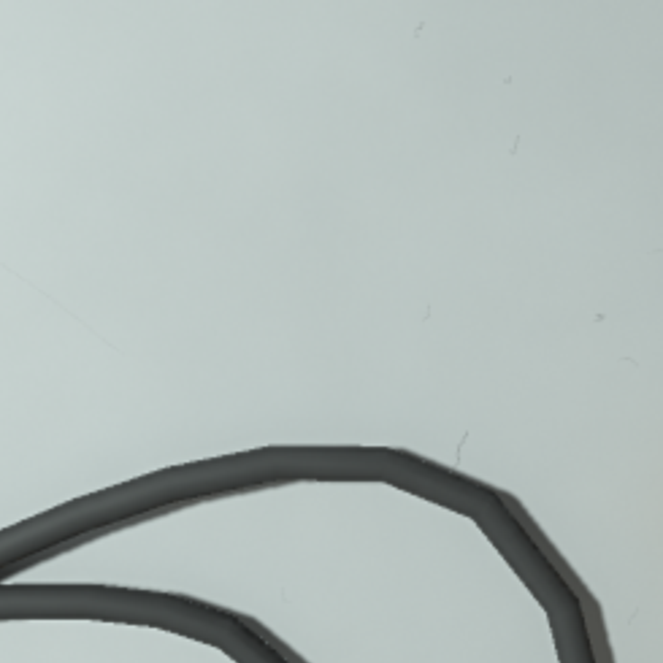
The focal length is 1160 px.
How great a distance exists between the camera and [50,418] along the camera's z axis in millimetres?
199

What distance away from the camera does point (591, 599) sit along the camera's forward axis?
205 millimetres

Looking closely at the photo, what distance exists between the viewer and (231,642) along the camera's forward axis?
19.8 cm

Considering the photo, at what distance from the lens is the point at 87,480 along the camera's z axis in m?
0.201

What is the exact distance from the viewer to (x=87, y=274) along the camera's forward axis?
7.75 inches

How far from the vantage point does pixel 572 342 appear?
0.656ft
